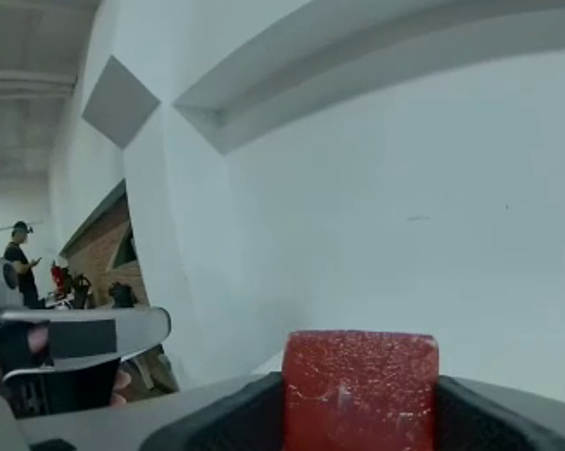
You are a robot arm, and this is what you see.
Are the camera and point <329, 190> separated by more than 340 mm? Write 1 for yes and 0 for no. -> 1
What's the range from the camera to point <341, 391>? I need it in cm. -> 7.9 cm
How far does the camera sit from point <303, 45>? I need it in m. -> 0.550 m
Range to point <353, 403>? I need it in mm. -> 77 mm
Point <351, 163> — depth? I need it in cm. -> 54.3 cm
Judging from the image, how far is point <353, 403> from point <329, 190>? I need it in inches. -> 21.2 in
